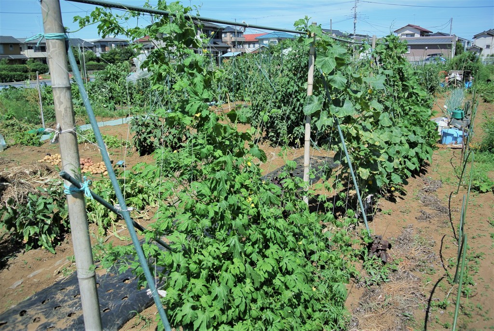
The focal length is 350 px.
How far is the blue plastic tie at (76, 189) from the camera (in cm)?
165.4
